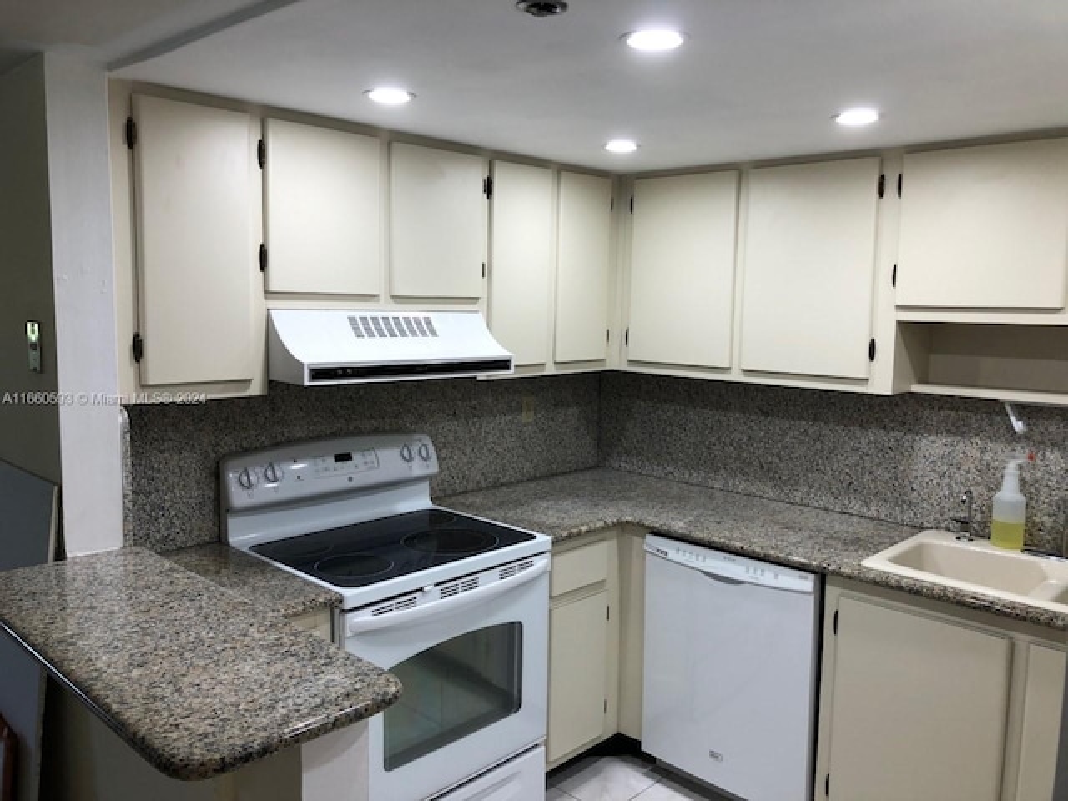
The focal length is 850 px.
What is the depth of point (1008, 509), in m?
2.52
